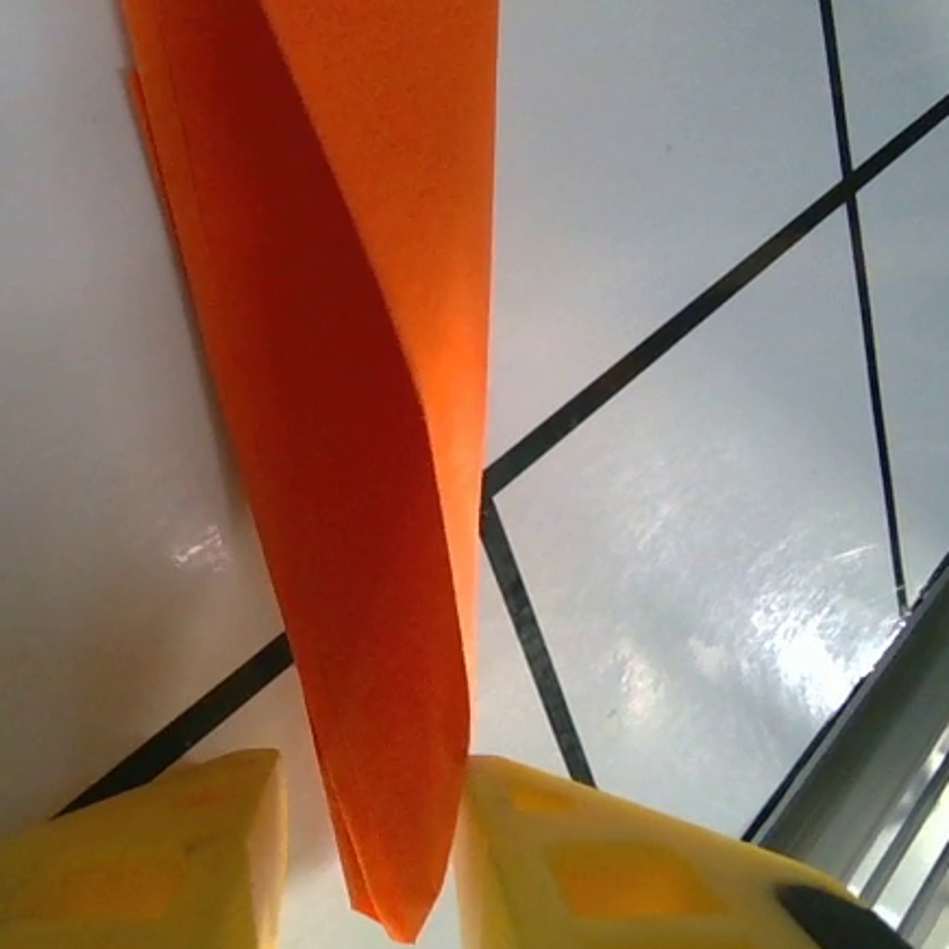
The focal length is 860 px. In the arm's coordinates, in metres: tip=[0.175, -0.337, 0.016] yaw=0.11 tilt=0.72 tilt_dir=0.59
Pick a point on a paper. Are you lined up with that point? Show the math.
Paper: at (316, 94)
Going straight down, the gripper lands at: (366, 795)
Offset right in the picture ≈ -0.010 m
Offset up in the picture ≈ 0.070 m
Picture right, in the arm's axes = (cos(yaw), sin(yaw)) = (cos(0.11), sin(0.11)) = (0.994, 0.110)
Picture up, in the arm's axes = (-sin(yaw), cos(yaw)) = (-0.110, 0.994)
Move = offset right × picture right + offset up × picture up = -0.010 × (0.994, 0.110) + 0.070 × (-0.110, 0.994) = (-0.018, 0.068) m
New position = tip + move = (0.175, -0.337) + (-0.018, 0.068) = (0.157, -0.269) m
Distance to move = √((-0.018)² + 0.068²) = 0.070 m
Lined up (within 0.02 m)? 0.070 ≥ 0.02, so no
